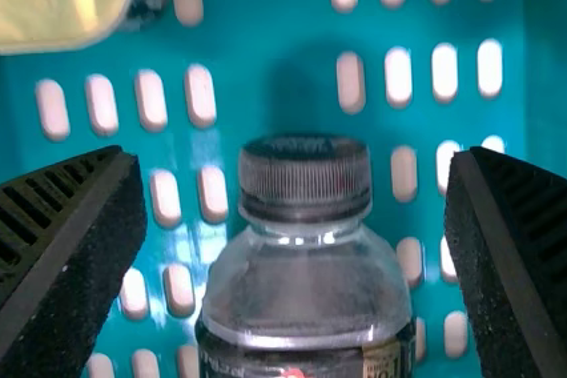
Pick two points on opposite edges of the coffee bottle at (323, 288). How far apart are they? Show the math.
True span: about 6.0 cm
Edges: (206, 288), (407, 288)
Apparent span = 407 - 206 = 201 px
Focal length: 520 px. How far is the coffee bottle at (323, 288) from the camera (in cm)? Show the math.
Distance = focal length * true span / apparent span = 520 * 6.0 / 201 = 15.5 cm
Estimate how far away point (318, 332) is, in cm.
13.9
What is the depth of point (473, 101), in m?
0.201
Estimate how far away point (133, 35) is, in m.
0.185
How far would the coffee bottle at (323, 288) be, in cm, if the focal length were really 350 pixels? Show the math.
Distance = focal length * true span / apparent span = 350 * 6.0 / 201 = 10.4 cm
